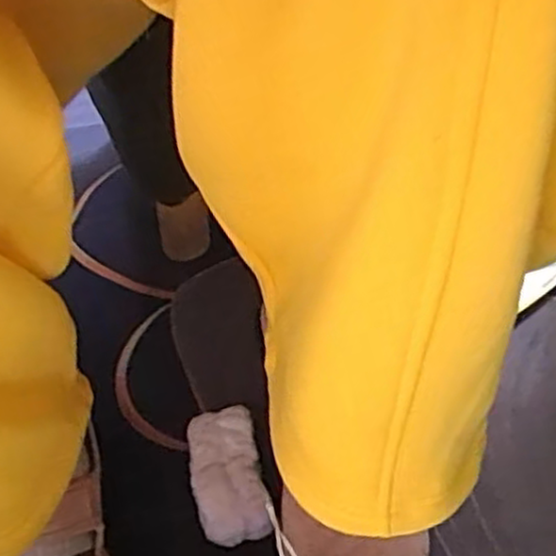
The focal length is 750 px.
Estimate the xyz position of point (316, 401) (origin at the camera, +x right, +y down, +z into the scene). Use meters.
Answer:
(0.016, 0.053, 0.324)

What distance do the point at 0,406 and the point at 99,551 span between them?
17.8cm

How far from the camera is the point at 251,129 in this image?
0.27 metres

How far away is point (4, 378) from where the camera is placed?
0.32 m

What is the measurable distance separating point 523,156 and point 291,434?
20.0 centimetres

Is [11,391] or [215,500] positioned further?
[215,500]

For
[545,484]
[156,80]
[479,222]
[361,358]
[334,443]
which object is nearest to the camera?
[479,222]

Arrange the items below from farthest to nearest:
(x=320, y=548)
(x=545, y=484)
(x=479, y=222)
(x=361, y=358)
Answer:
(x=545, y=484), (x=320, y=548), (x=361, y=358), (x=479, y=222)

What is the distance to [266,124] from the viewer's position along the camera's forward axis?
261mm

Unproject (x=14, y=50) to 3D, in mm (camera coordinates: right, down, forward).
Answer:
(-90, -77, 253)

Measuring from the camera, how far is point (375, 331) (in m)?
0.28

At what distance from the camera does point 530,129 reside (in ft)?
0.63

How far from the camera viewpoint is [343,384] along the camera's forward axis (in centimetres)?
30.4

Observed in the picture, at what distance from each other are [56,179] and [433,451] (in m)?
0.20

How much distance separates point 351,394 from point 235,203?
0.333ft

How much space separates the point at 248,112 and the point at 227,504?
30.4 centimetres

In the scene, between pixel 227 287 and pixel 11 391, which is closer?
pixel 11 391

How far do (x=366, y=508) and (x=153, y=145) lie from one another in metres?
0.36

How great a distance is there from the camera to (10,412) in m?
0.33

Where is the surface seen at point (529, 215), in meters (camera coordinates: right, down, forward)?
(0.071, -0.018, 0.218)

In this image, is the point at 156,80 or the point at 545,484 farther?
the point at 156,80

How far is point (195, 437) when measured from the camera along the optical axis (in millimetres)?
518

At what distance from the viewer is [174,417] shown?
647mm
